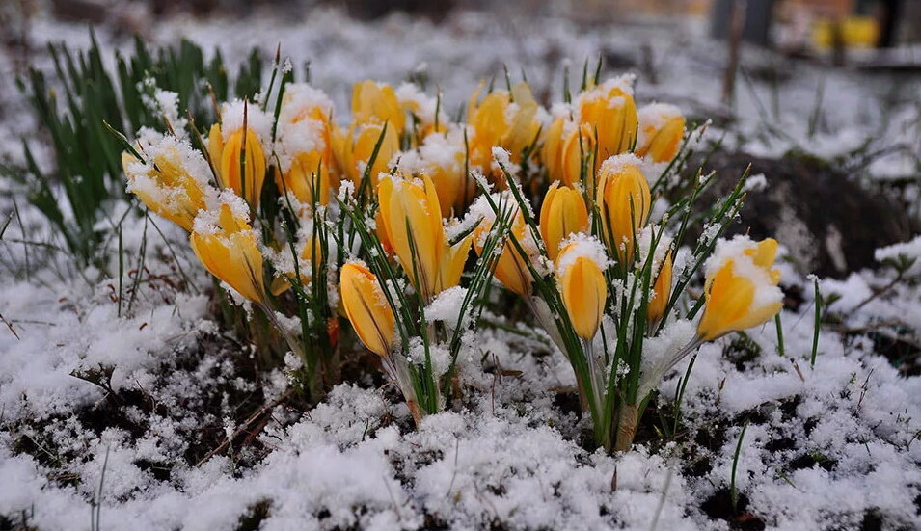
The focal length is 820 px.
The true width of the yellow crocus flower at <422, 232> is 19 mm.
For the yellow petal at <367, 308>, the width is 14 mm.
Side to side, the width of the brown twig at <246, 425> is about 3 mm.
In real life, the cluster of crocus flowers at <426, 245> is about 240 mm long.
